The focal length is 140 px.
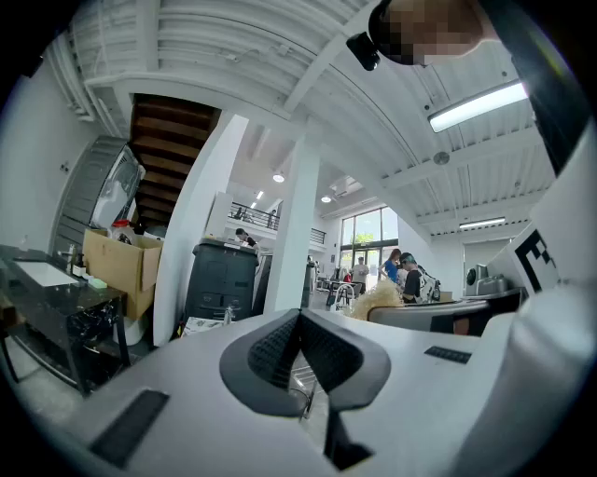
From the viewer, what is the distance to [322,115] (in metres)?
1.319

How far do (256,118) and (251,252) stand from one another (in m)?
1.403

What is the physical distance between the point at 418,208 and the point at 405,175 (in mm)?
1518

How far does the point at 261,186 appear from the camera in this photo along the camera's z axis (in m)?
4.737

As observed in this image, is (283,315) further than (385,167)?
No

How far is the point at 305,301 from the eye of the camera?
4.894 ft

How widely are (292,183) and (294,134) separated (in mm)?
686

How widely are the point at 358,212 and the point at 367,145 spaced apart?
5.194 meters

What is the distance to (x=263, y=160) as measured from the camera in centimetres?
391.7

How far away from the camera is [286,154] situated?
3.639 meters

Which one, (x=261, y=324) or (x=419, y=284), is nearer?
(x=261, y=324)

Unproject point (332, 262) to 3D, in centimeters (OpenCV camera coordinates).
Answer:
(153.0, 98.9, 615.3)

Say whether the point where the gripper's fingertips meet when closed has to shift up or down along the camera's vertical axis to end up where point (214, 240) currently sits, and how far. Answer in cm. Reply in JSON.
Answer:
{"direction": "up", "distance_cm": 4.8}

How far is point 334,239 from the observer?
6396 millimetres

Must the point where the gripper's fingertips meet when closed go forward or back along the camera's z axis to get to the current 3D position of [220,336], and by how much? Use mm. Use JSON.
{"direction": "back", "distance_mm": 47}

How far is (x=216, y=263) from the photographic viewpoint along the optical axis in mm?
1029

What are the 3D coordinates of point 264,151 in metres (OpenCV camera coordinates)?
(-0.957, -2.528, 3.565)

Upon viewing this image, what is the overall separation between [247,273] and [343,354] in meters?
1.216

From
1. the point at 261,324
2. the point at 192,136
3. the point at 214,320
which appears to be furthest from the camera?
the point at 192,136

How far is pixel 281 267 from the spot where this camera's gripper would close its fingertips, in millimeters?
891

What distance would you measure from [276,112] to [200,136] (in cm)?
101.7

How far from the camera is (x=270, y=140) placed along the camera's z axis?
317.5 centimetres

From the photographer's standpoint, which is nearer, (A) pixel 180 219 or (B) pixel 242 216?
(A) pixel 180 219

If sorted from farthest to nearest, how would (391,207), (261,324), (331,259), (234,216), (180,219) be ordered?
1. (331,259)
2. (234,216)
3. (391,207)
4. (180,219)
5. (261,324)

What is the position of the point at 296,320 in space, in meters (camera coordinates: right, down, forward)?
(-0.002, 0.060, 0.096)

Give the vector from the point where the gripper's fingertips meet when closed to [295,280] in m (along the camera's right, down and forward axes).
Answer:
(-0.030, 0.248, 0.907)

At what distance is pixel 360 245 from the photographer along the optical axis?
20.133 ft
